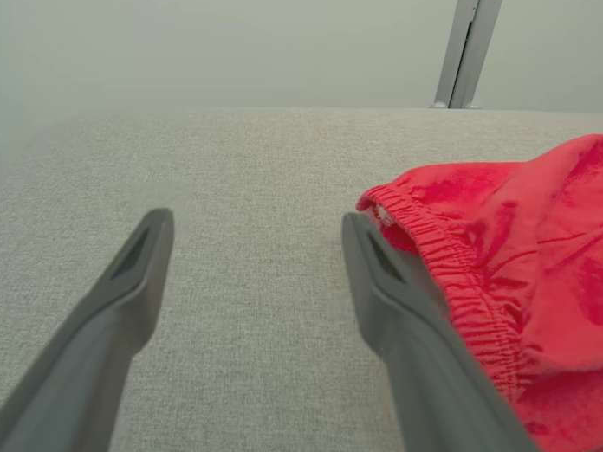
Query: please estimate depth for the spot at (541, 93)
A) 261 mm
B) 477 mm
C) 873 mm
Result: C
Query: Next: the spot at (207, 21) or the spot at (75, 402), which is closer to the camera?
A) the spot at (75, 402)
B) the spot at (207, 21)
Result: A
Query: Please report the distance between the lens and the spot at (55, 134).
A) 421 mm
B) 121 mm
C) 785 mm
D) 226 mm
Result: A
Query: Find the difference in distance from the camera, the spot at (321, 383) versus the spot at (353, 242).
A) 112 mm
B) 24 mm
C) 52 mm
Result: A
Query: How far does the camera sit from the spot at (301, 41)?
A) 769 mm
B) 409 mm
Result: A
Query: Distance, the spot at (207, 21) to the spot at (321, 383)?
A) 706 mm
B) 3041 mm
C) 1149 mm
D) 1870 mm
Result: A
